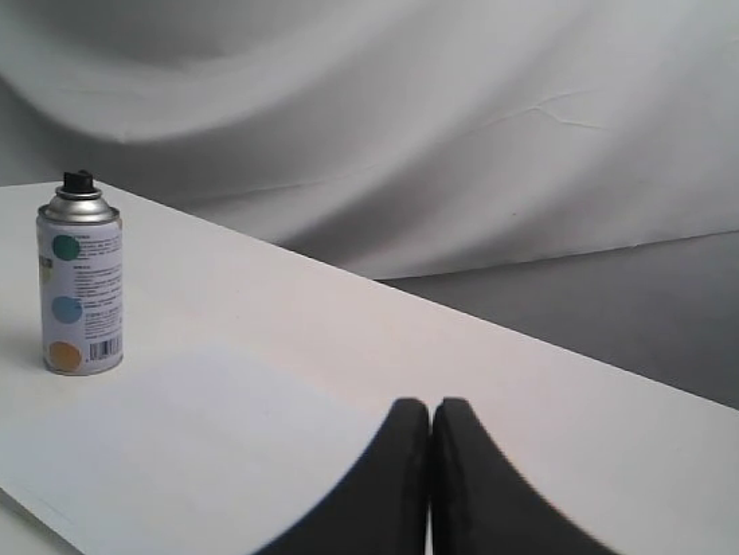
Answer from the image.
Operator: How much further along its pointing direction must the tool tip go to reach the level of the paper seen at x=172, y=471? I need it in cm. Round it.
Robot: 28 centimeters
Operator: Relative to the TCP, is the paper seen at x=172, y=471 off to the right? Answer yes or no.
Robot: no
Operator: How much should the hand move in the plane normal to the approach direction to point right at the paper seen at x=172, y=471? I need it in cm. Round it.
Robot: left: 16 centimeters, down: 19 centimeters
